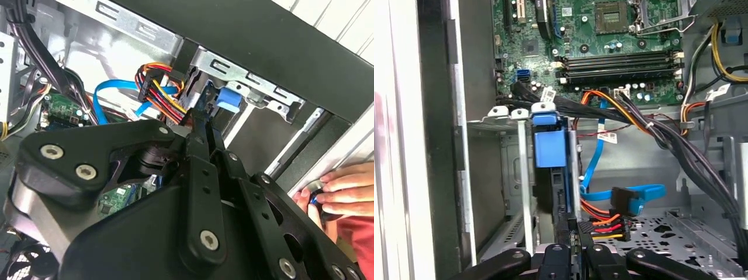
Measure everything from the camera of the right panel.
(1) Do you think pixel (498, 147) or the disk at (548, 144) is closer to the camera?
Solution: The disk at (548, 144).
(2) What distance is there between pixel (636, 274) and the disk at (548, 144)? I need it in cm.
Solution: Best guess: 10 cm.
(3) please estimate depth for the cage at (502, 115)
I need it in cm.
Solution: Approximately 18 cm.
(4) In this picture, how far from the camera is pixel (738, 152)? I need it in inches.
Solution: Roughly 7 in.
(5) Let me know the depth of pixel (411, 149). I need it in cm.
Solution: That's 35 cm.
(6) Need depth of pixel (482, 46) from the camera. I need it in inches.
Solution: Estimated at 10 in.
